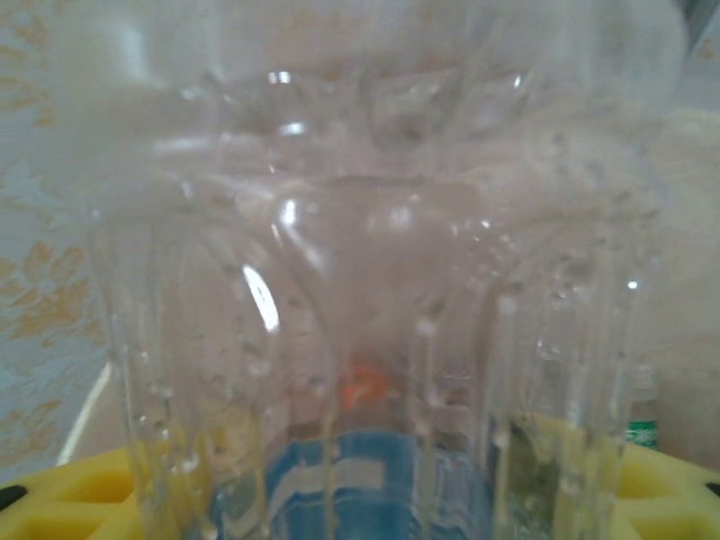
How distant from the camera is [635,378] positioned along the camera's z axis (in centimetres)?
22.3

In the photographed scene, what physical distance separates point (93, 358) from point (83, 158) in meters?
0.104

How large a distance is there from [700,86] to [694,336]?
419 millimetres

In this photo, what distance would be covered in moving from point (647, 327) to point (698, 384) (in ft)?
0.108

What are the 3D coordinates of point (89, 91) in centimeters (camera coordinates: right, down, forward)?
(-8.5, -5.7, 14.0)

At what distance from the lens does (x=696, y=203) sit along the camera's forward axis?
14.4cm

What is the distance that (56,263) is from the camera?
6.52 inches

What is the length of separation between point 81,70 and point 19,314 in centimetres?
9.7

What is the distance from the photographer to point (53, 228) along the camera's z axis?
156 mm

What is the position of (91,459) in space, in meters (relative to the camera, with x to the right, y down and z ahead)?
(-0.045, 0.032, 0.074)

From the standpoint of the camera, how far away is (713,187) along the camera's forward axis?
138 mm

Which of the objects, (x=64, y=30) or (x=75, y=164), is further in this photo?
(x=75, y=164)

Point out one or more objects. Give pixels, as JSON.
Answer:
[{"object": "clear blue-banded bottle", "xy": [360, 281]}]

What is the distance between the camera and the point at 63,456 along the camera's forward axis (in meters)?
0.236

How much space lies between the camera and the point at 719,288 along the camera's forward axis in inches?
6.42

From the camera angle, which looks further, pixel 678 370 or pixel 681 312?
pixel 678 370

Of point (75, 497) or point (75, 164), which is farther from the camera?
point (75, 164)

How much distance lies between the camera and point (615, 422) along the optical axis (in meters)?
0.222
